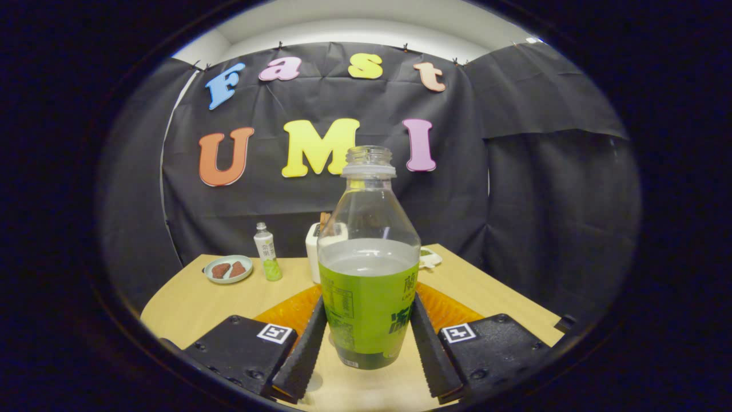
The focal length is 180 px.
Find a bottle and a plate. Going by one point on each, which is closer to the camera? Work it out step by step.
Bottle: at (369, 258), depth ≈ 8.9 cm
Plate: at (235, 258), depth ≈ 58.8 cm
Comparison: 8.9 < 58.8
Answer: bottle
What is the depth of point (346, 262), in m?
0.089
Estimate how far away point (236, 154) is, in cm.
62.7
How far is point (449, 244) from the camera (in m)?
0.945
